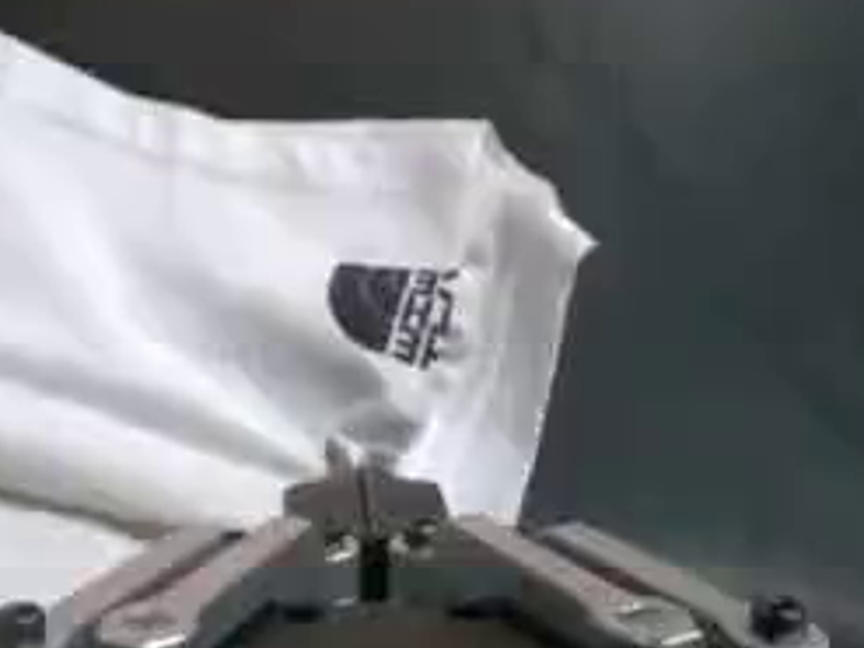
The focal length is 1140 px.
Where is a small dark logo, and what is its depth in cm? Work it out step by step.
Location: (386, 299)
Opposite edges: (335, 312), (450, 321)
Span in the image = sqrt((450 - 335)**2 + (321 - 312)**2) = 115 px
True span ~ 2.7 cm
Distance from the camera = focal length * true span / span in the image = 1140 * 2.7 / 115 = 26.8 cm
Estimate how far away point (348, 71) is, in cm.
33.9
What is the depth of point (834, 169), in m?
0.325
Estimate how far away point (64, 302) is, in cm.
25.4
